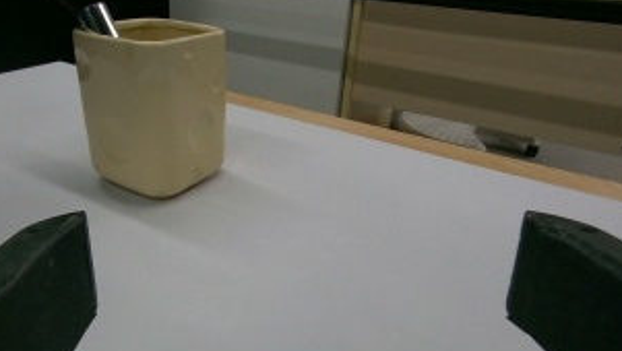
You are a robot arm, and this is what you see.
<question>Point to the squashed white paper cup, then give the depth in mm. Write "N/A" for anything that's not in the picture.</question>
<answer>N/A</answer>
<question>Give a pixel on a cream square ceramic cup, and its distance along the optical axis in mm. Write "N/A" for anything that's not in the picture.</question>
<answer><149, 106>, 272 mm</answer>
